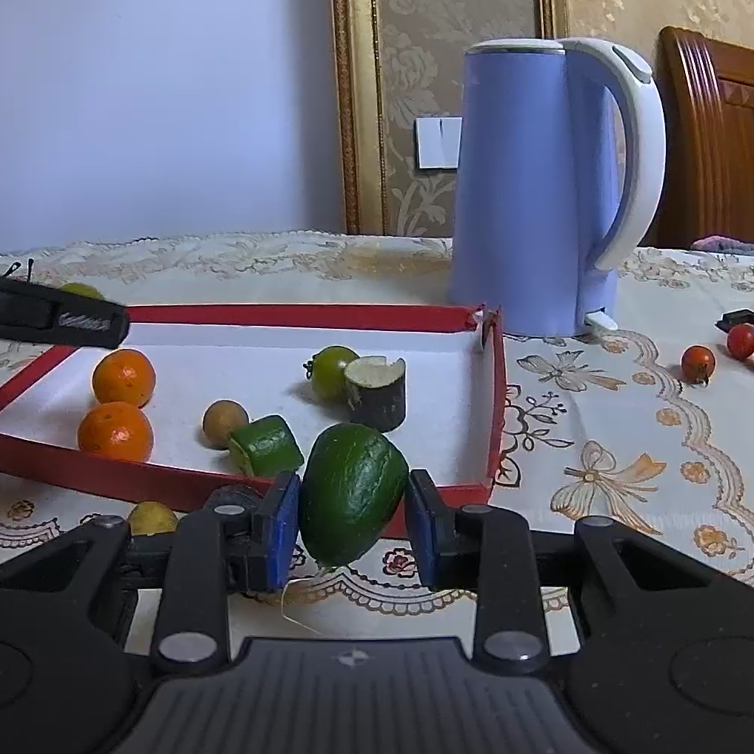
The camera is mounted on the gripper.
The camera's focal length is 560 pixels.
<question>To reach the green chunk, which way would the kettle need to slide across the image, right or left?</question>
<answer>Left</answer>
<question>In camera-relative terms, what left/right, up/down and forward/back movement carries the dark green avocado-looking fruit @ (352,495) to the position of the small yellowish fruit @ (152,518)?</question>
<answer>Left 8.5 centimeters, down 3.6 centimeters, forward 8.6 centimeters</answer>
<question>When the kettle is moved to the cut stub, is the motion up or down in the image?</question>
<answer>Down</answer>
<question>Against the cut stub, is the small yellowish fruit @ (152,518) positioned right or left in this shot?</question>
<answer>Left</answer>
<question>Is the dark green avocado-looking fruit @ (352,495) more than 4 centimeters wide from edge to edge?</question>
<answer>No</answer>
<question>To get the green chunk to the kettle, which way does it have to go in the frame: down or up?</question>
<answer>Up</answer>
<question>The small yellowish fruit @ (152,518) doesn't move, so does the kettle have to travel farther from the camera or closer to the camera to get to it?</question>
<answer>Closer</answer>
